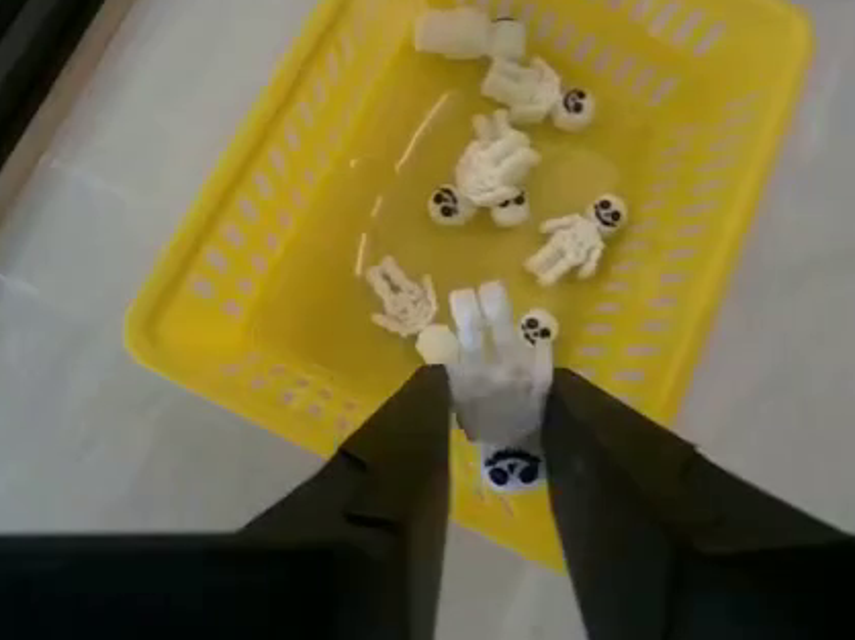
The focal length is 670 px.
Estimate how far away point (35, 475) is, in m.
0.178
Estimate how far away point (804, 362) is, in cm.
21.6
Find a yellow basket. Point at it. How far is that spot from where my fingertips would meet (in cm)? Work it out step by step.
Where the fingertips would meet: pixel (499, 396), depth ≈ 11.0 cm
Yellow basket: pixel (248, 295), depth ≈ 17.7 cm
Forward = object depth - fingertip depth = 17.7 - 11.0 = 6.7 cm
Right of the fingertips ≈ -6.1 cm
Down from the fingertips ≈ -1.5 cm
Distance = sqrt(forward^2 + right^2 + down^2) = sqrt(6.7^2 + (-6.1)^2 + (-1.5)^2) = 9.2 cm
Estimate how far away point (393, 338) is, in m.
0.190
